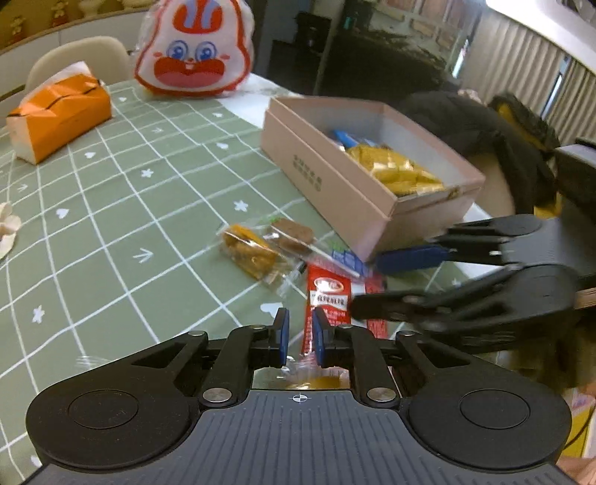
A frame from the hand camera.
camera-to-point (298, 212) distance - 10 inches
point (494, 143) camera distance - 19 inches
the pink cardboard box at (327, 178)/point (251, 52) farther from lens - point (251, 52)
estimated 3D distance, point (298, 212) to point (364, 465) - 9 inches
point (90, 307) depth (from camera) - 6 inches
